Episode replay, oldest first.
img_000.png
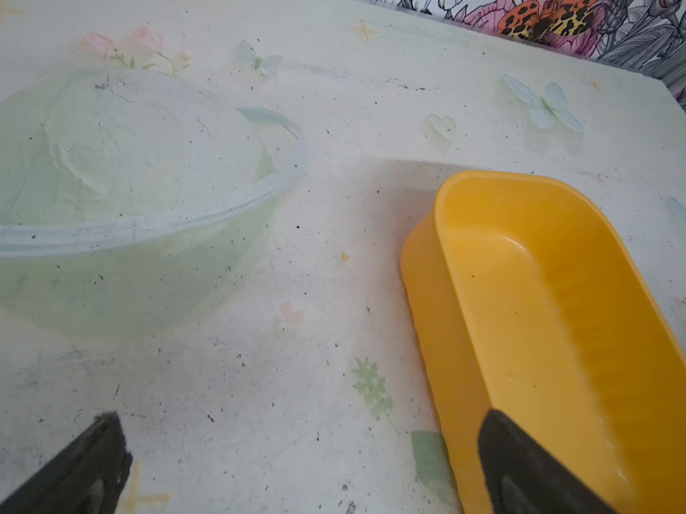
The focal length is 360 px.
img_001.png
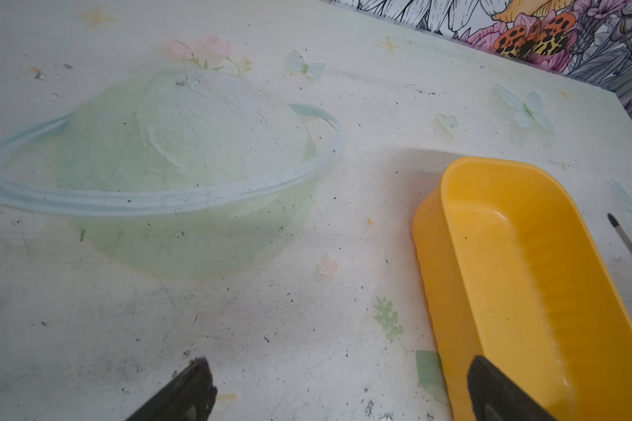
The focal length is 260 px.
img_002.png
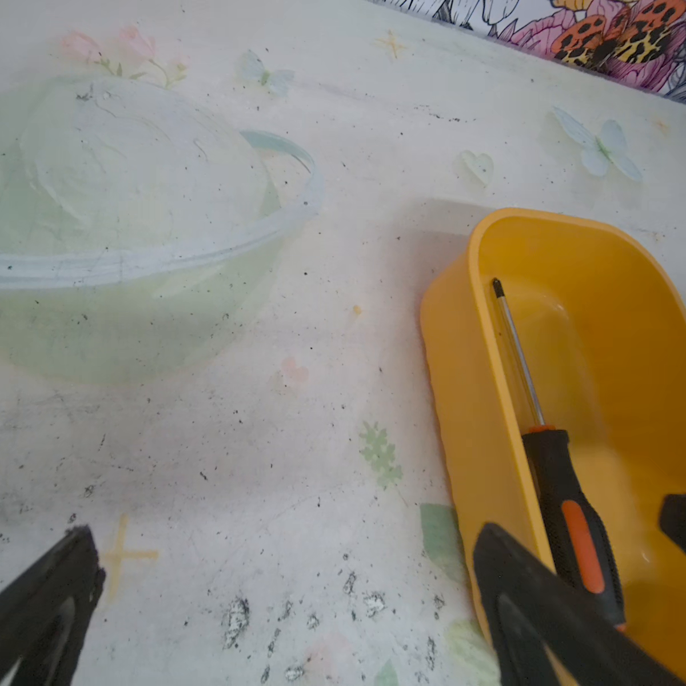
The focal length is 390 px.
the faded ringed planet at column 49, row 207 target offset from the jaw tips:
13.4 centimeters to the left, 4.9 centimeters up, 16.5 centimeters forward
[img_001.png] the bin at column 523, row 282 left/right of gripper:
Right
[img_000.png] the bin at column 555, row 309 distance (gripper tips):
29.5 centimeters
